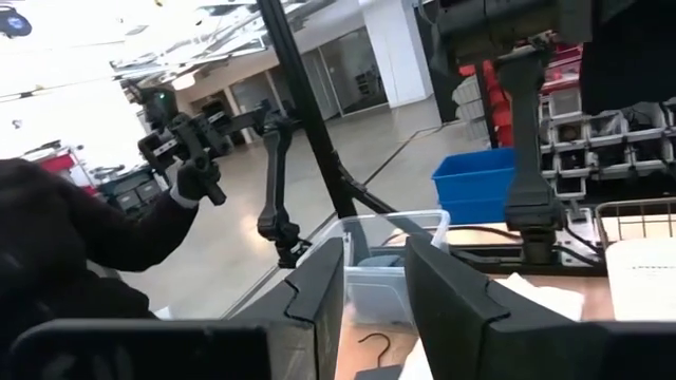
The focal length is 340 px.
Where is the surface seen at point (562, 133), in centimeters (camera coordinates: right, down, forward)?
(133.9, -35.2, 201.8)

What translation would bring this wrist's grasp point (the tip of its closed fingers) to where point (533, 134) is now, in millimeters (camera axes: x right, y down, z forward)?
(316, -115, 455)

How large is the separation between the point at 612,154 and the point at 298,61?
2117mm

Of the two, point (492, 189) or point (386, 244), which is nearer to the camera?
point (386, 244)

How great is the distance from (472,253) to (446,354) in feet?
2.309

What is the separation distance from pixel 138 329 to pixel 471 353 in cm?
5.6

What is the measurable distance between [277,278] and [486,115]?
7.189ft

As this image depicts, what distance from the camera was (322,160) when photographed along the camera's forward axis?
0.730 m

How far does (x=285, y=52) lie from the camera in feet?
2.135

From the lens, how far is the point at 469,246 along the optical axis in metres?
0.734

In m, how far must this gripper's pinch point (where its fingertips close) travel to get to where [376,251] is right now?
0.687

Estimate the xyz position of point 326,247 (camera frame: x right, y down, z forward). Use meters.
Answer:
(-0.003, 0.015, 0.094)

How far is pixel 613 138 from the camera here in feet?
6.292

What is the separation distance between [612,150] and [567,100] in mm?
405

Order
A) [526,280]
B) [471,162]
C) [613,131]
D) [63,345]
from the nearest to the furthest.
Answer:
[63,345] → [526,280] → [613,131] → [471,162]

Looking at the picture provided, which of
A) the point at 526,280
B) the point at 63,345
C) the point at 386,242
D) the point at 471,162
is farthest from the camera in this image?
the point at 471,162

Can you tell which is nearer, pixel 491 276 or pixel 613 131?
pixel 491 276

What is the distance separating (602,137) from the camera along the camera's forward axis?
194.1cm

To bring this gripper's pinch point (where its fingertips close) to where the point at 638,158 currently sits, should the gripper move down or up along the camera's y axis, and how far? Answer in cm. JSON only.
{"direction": "up", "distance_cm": 20.8}

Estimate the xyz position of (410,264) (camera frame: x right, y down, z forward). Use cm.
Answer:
(2.0, 2.1, 9.7)

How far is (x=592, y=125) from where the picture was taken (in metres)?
1.973

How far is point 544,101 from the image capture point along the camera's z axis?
1.968 m

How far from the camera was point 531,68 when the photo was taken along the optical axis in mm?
558

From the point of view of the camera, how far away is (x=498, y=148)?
8.650ft

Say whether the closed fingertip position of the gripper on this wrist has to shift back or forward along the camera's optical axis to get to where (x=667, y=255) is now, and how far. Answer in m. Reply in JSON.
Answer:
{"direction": "forward", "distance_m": 0.182}

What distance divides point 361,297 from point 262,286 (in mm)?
2524

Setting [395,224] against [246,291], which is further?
[246,291]
